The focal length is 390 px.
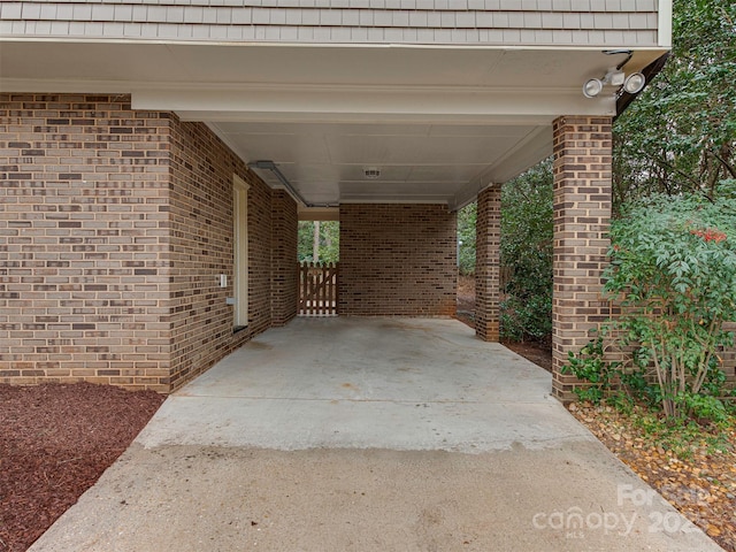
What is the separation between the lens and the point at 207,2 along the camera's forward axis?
118 inches

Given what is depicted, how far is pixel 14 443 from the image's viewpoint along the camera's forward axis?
8.80ft

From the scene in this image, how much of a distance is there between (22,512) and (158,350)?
181 cm

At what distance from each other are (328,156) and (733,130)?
507 cm

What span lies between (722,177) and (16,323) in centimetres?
963

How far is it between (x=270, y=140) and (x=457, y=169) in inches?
124

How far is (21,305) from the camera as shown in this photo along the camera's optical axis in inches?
145

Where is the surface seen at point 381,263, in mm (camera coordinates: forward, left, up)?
(10172, -346, 316)

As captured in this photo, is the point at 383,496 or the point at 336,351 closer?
the point at 383,496

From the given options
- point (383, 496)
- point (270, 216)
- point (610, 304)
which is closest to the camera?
point (383, 496)

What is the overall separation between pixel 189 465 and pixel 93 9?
342 centimetres

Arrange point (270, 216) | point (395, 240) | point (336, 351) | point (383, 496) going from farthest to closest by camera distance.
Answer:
point (395, 240) → point (270, 216) → point (336, 351) → point (383, 496)

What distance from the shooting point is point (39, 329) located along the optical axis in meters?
3.70

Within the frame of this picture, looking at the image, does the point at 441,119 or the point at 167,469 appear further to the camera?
the point at 441,119

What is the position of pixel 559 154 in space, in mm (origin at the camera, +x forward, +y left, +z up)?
(3898, -1921, 1217)

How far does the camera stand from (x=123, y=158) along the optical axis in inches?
147

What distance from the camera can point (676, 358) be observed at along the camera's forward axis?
316 centimetres

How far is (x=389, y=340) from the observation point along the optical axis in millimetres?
6836

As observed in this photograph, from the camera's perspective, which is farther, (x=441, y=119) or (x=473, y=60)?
(x=441, y=119)

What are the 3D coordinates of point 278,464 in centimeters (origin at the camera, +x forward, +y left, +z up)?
(260, 60, -126)

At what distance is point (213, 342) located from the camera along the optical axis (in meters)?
4.96

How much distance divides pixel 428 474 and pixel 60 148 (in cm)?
430

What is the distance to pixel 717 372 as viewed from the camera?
3.38 metres
